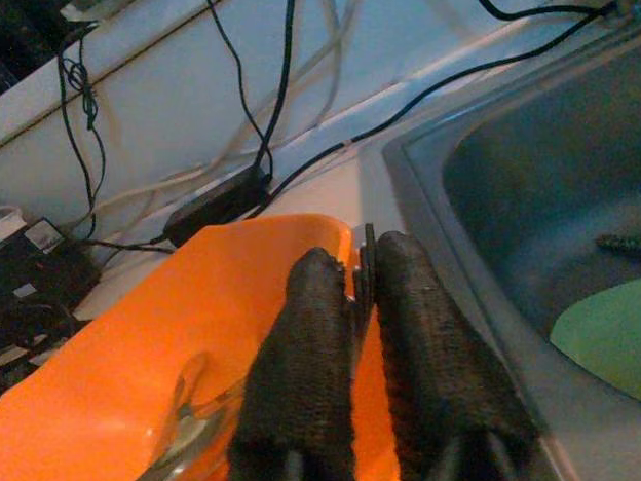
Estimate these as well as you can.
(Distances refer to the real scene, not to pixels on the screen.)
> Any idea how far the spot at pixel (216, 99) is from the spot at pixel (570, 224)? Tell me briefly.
It comes to 391 mm.
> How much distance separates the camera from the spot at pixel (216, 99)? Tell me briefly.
Somewhere near 454 mm.
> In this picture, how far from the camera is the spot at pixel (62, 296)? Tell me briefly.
495 mm from the camera.
